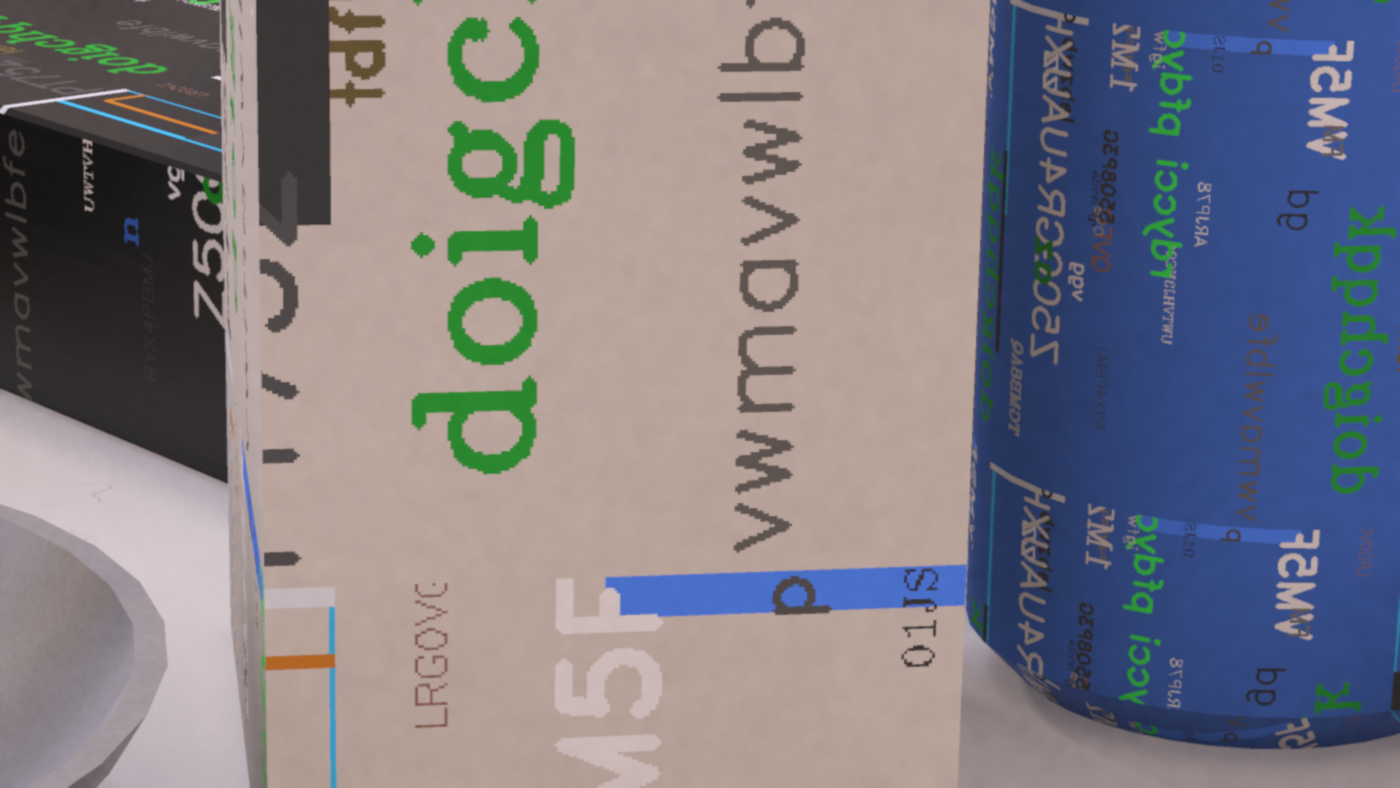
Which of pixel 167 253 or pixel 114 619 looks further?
pixel 167 253

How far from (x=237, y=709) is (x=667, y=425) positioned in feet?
0.304

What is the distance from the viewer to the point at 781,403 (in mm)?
334

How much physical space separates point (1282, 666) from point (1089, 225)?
52mm

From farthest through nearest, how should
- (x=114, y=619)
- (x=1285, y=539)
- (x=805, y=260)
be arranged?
(x=1285, y=539), (x=114, y=619), (x=805, y=260)

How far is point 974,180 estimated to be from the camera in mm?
331

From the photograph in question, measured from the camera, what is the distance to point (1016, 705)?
411mm

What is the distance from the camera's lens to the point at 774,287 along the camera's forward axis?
331mm

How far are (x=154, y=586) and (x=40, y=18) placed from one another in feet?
0.524

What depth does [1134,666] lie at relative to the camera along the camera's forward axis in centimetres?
39.4

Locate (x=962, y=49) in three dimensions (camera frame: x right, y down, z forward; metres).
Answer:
(0.024, -0.031, 0.327)

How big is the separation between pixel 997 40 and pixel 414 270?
9.8cm

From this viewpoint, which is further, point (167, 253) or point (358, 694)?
point (167, 253)

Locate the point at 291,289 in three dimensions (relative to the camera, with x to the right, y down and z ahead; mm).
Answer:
(-36, -9, 324)

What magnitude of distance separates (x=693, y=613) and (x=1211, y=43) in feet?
0.279

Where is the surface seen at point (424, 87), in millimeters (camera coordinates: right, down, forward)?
(-24, -27, 320)

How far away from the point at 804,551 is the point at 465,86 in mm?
54

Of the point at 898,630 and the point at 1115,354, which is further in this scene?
the point at 1115,354

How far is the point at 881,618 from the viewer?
341 mm

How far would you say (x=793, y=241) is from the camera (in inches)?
12.98

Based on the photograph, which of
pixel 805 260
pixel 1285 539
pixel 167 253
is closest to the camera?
pixel 805 260

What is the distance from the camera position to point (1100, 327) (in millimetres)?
388

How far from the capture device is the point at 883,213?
0.330 meters
